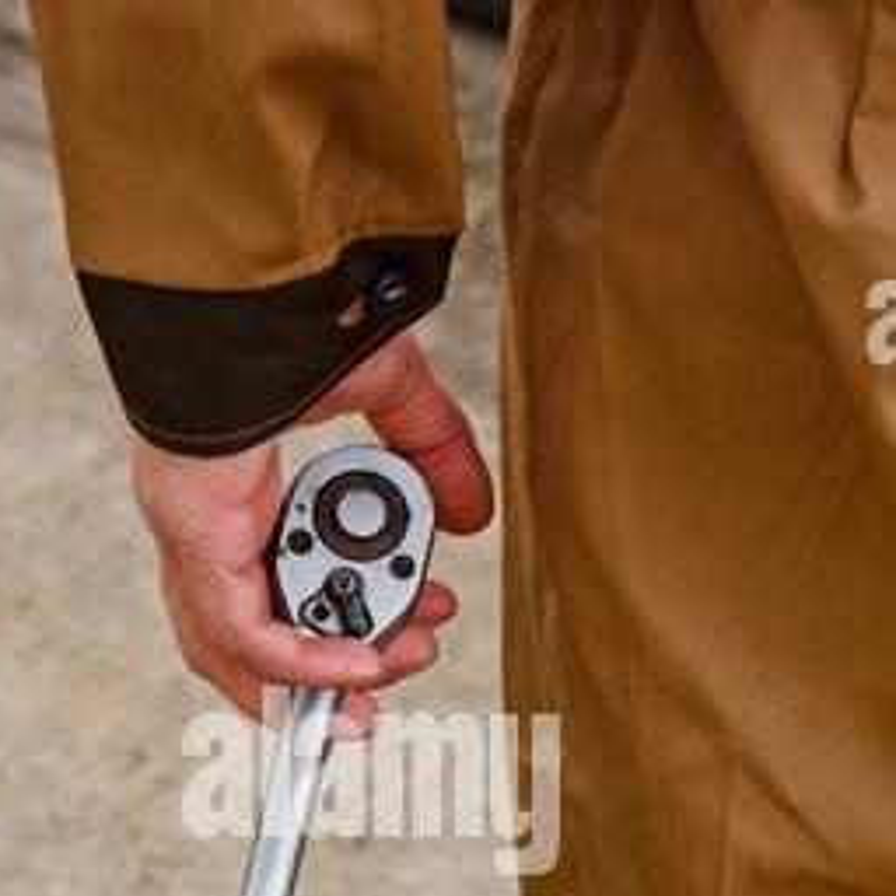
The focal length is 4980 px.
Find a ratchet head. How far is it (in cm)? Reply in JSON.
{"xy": [355, 544], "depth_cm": 136.7}
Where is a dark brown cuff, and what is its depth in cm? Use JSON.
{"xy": [257, 341], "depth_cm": 131.2}
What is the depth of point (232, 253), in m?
1.287
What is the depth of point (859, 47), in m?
1.232
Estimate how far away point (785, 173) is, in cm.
123.5
